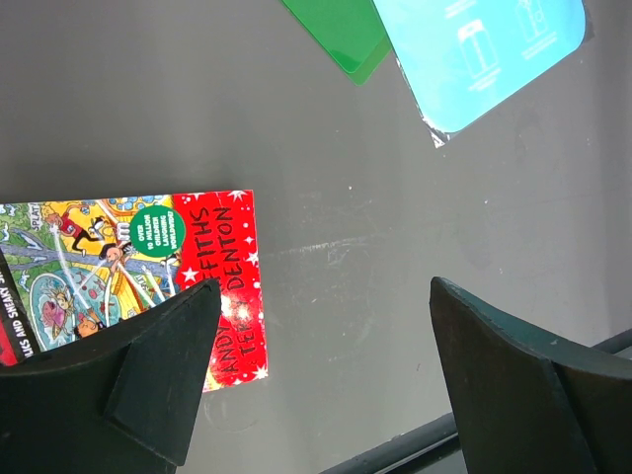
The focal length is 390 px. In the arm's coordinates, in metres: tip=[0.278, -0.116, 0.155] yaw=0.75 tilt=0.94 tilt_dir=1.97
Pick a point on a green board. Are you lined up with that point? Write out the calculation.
Green board: pixel (348, 29)
Where the gripper would land if it went straight down: (251, 265)
Gap right in the picture ≈ 0.080 m
Gap up in the picture ≈ 0.180 m
Picture right, in the arm's axes = (cos(yaw), sin(yaw)) = (cos(0.75), sin(0.75)) = (0.732, 0.682)
Picture up, in the arm's axes = (-sin(yaw), cos(yaw)) = (-0.682, 0.732)
Move = gap right × picture right + gap up × picture up = 0.080 × (0.732, 0.682) + 0.180 × (-0.682, 0.732) = (-0.064, 0.186) m
Target = tip + move = (0.278, -0.116) + (-0.064, 0.186) = (0.214, 0.070) m
Distance to move = √((-0.064)² + 0.186²) = 0.197 m
Lined up (within 0.02 m)? 0.197 ≥ 0.02, so no
